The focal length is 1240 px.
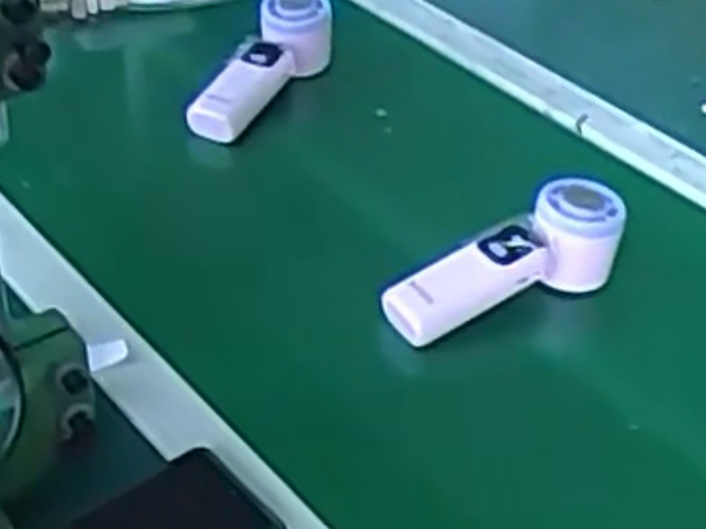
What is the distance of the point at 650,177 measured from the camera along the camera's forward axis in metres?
0.900

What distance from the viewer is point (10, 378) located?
61.8cm

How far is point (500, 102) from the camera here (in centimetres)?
99.6

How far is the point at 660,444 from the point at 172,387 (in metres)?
0.283

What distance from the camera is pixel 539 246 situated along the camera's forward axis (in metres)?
0.776

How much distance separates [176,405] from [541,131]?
0.401 meters

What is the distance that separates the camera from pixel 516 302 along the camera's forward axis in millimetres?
781

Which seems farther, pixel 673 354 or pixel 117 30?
pixel 117 30

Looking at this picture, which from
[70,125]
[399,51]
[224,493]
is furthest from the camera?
[70,125]

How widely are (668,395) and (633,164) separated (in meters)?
0.240

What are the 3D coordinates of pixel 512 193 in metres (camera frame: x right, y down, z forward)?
(0.122, -0.054, 0.947)

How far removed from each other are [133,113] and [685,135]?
575 mm

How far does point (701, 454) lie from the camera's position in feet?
2.350

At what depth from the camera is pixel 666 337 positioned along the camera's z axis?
0.754 metres

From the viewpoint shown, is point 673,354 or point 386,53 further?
point 386,53

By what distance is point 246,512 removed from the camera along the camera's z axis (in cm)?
65.0

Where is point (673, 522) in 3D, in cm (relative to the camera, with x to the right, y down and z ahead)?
(18.7, 15.0, 72.9)

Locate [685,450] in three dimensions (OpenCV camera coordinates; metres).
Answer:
(0.191, 0.107, 0.719)

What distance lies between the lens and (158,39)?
1095 millimetres

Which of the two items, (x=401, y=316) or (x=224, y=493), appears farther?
(x=401, y=316)

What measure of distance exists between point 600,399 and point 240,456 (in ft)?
0.684

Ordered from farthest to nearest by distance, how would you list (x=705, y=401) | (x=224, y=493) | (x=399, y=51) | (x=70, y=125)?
(x=70, y=125)
(x=399, y=51)
(x=705, y=401)
(x=224, y=493)

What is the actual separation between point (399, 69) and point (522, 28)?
0.214 m
